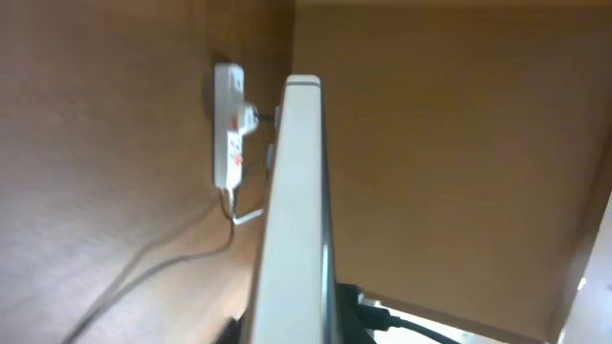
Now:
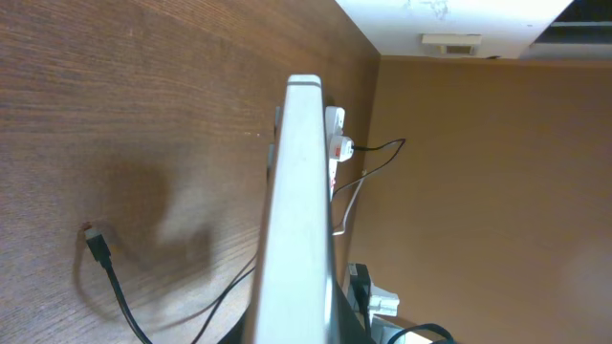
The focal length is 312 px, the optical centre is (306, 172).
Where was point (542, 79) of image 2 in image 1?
[470, 21]
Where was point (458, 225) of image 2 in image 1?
[391, 187]
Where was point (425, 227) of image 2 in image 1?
[358, 192]
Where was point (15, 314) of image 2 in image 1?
out of view
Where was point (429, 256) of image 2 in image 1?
[364, 221]
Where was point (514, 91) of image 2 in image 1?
[442, 36]
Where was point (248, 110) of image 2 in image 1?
[44, 80]
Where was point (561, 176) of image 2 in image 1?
[489, 127]
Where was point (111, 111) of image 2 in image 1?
out of view
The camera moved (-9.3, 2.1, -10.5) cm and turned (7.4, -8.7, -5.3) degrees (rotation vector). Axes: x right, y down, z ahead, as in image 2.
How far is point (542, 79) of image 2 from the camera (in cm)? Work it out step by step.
Same point in image 1: (470, 21)
Lens distortion: small
Without the rotation = (470, 21) rotated by (-7.4, 8.7, 5.3) degrees = (538, 74)
Parallax in y = 74 - 79 = -5 px, too small to triangulate
Depth by eye ≈ 80.1 cm
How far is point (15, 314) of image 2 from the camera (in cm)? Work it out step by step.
Same point in image 1: out of view, so can't triangulate
Depth by eye ≈ 20.4 cm
